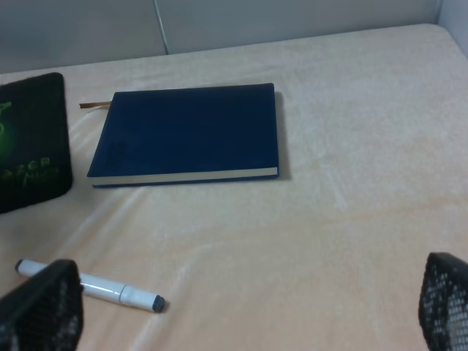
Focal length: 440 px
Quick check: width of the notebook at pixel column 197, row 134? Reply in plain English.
Approximately 208 mm.
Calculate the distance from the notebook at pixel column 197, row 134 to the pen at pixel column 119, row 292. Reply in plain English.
They're about 207 mm apart.
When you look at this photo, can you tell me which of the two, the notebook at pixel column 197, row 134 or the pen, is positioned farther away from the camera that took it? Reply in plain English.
The notebook sits farther back.
